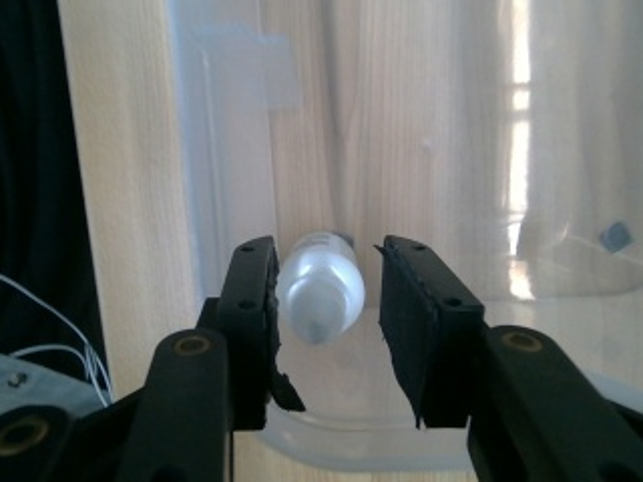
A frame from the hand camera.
<question>Give me the range from the camera to pixel (x=195, y=314). I need it in mm.</question>
<answer>Approximately 205 mm.</answer>
<question>What's the distance from my viewpoint to pixel (x=499, y=175) (mm)?</question>
<answer>Approximately 194 mm.</answer>
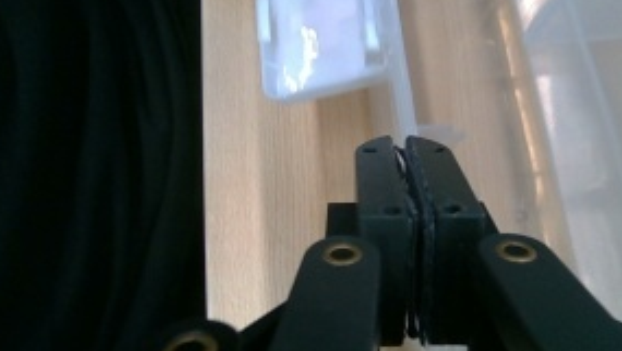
<question>Give me the range from the camera to the latch located at (x=317, y=16). I need it in mm.</question>
<answer>Approximately 184 mm.</answer>
<question>What's the distance from my viewpoint to pixel (x=27, y=77) (mm)?</question>
<answer>Approximately 200 mm.</answer>
